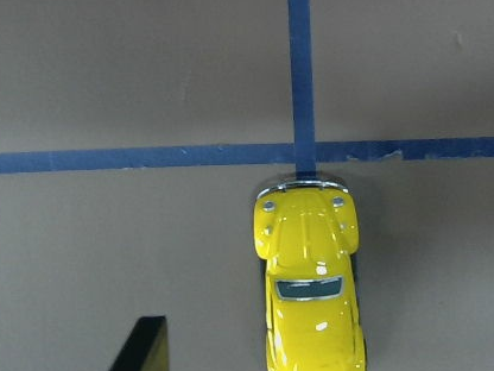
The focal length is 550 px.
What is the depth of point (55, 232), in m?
0.266
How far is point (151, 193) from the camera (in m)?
0.263
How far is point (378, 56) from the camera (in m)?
0.251
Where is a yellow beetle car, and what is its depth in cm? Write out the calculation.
Location: (305, 218)
Opposite edges: (266, 297), (353, 292)
Apparent size = sqrt((353 - 266)**2 + (297 - 292)**2) = 87 px
Real size ~ 3.8 cm
Depth = focal length * real size / apparent size = 550 * 3.8 / 87 = 24.0 cm
